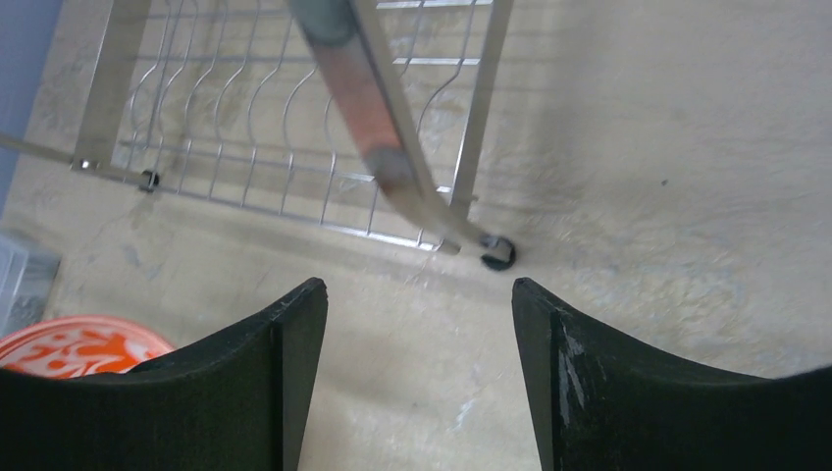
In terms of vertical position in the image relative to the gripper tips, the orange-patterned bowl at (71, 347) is further down.
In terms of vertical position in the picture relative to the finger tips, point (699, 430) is further down.
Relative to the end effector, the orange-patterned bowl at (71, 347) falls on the left.
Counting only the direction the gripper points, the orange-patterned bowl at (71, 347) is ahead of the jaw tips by 0.8 centimetres.
